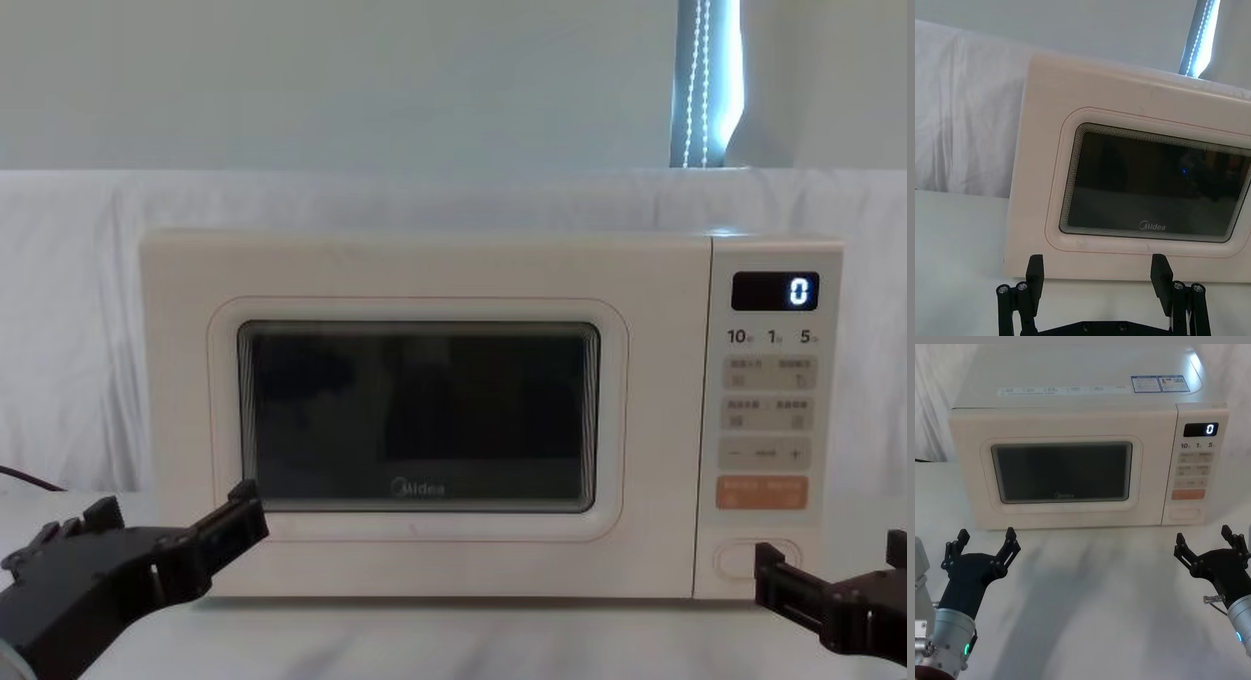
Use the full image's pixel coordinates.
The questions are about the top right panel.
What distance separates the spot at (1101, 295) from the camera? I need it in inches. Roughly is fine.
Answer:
The spot at (1101, 295) sits about 13 inches away.
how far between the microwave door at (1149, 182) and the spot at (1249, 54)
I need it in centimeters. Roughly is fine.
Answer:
It comes to 79 centimeters.
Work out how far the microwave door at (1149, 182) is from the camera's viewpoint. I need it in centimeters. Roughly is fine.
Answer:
Close to 31 centimeters.
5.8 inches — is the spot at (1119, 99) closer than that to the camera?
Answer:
No.
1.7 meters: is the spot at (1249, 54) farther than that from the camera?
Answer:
No.
